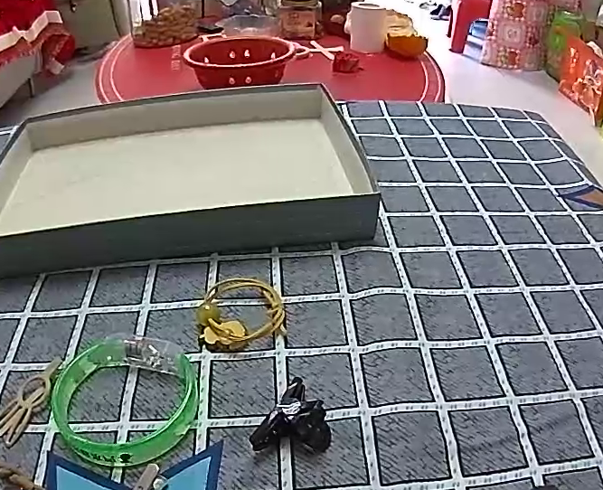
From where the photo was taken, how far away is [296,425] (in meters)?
0.239

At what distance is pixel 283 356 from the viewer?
0.287 metres

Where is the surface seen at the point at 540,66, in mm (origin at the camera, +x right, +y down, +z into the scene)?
(1152, -904, 2448)

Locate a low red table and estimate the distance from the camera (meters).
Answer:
(391, 78), 0.978 meters

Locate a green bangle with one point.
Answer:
(125, 399)

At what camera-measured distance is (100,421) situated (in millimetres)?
252

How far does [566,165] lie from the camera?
0.468 m

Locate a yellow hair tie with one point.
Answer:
(241, 310)

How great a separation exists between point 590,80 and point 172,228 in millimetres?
2223

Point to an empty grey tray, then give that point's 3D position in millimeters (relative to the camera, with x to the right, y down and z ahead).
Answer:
(165, 237), at (-85, -6, 345)

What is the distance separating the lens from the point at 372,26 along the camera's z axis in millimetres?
1086

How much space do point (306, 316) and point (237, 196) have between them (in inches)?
5.27

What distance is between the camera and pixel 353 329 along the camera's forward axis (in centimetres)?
30.6

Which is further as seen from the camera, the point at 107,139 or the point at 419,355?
the point at 107,139

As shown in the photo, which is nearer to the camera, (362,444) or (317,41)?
(362,444)

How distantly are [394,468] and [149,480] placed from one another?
0.109 meters

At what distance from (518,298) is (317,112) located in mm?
280

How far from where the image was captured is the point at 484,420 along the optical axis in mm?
254

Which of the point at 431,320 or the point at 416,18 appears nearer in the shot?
the point at 431,320

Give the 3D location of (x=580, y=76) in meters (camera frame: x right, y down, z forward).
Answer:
(1.178, -0.756, 2.088)
